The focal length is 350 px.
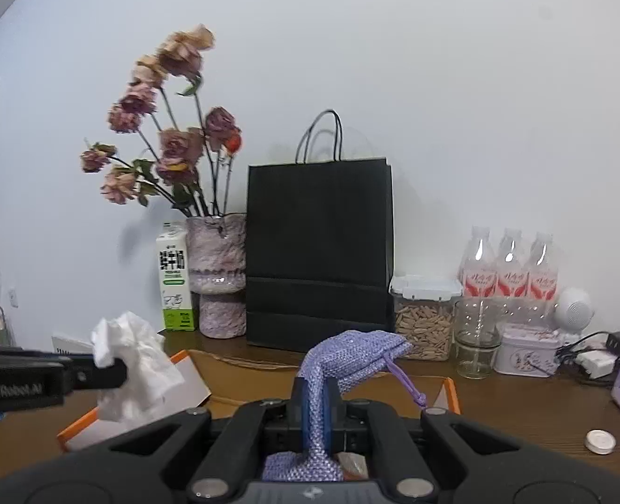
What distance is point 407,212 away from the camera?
62.4cm

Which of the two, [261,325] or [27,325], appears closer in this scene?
[261,325]

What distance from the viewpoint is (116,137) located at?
0.838m

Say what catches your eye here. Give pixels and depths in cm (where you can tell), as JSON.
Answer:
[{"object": "small white lid", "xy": [599, 441], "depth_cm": 25.2}, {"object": "purple knitted drawstring pouch", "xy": [355, 351]}, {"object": "box", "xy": [446, 389], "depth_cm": 31.6}, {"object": "seed jar", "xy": [423, 316], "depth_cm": 52.7}]

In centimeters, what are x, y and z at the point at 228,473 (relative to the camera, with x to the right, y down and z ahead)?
(-1.6, 4.2, 5.6)

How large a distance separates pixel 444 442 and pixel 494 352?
49.0cm

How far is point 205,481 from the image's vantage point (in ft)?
0.171

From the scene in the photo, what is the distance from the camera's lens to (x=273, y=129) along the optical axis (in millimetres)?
687

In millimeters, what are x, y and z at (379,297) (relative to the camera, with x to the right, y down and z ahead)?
(110, 70, 541)

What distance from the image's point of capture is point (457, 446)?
0.206 feet

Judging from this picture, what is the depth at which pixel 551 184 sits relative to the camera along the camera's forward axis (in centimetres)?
52.5

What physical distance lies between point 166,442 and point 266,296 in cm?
54.7

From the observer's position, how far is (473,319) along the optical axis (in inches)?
19.80

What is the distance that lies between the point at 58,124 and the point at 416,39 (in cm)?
113.6

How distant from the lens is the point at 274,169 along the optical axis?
59.2 cm

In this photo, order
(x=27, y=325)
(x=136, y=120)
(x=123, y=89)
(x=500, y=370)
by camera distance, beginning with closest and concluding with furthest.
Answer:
(x=500, y=370) → (x=136, y=120) → (x=123, y=89) → (x=27, y=325)

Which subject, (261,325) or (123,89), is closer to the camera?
(261,325)

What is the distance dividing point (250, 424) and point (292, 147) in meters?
0.651
